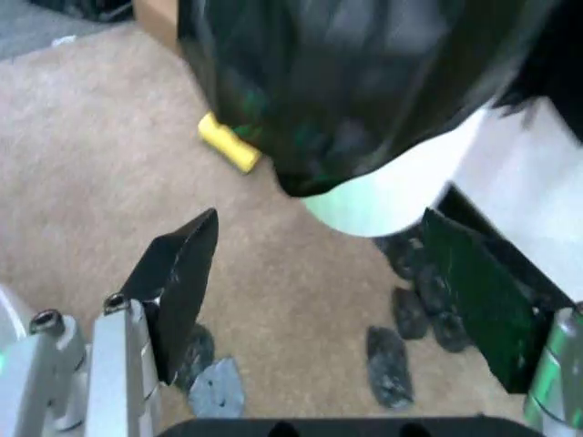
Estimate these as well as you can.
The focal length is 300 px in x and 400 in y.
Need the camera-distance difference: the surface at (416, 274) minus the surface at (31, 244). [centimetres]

~9.8 centimetres

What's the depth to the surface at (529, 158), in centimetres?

~43.1 centimetres

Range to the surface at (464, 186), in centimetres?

~52.1 centimetres

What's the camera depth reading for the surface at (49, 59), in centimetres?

~55.6 centimetres

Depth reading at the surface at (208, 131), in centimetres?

~53.1 centimetres

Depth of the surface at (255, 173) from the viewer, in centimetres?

~54.1 centimetres

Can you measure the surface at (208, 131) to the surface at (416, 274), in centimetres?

~40.9 centimetres

